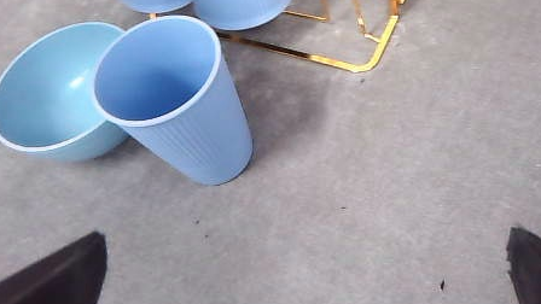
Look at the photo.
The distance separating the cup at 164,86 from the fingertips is 27.8 centimetres.
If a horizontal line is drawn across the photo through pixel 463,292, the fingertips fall above it.
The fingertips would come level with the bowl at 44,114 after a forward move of 31.6 centimetres.
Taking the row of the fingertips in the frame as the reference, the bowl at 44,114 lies above it.
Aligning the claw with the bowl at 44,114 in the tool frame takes 21.6 centimetres to the left and 8.7 centimetres down.
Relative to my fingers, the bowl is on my left.
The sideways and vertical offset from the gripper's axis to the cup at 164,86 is 9.9 centimetres to the left and 4.4 centimetres down.
